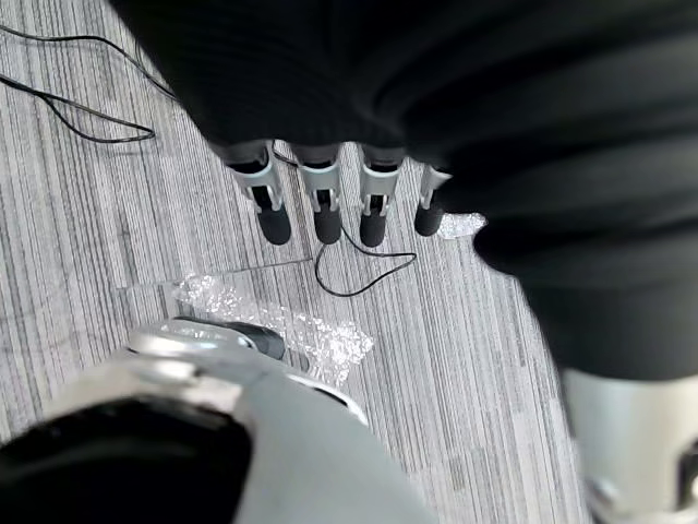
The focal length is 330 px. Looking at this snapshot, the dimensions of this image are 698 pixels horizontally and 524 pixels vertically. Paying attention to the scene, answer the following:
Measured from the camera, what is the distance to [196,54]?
6.4 cm

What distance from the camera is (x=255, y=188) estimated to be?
137mm

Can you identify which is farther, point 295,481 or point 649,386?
point 295,481

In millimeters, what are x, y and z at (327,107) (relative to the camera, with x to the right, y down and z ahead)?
(-7, -36, 73)

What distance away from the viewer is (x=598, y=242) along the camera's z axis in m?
0.05

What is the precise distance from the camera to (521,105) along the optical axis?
48mm

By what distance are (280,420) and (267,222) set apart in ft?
0.29

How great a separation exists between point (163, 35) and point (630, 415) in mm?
109

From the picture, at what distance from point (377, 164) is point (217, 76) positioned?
80 mm

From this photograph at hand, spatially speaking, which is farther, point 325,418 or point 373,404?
point 373,404

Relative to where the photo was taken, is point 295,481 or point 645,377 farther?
point 295,481

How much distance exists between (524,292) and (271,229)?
5.04 inches

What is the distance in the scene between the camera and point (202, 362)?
0.642 ft

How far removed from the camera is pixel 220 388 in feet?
0.49

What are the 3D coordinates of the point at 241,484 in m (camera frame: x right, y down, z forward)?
(-0.037, 0.067, 0.105)

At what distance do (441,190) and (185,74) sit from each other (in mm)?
59

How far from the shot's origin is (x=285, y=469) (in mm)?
109

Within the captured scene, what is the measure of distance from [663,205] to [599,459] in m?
0.05

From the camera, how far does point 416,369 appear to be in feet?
1.90

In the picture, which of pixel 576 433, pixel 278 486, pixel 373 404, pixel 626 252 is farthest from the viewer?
pixel 373 404

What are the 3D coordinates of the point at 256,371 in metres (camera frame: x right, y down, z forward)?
(-0.057, 0.056, 0.186)

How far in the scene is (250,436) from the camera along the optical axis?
4.80 inches

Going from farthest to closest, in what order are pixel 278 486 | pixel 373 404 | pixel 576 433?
pixel 373 404
pixel 278 486
pixel 576 433
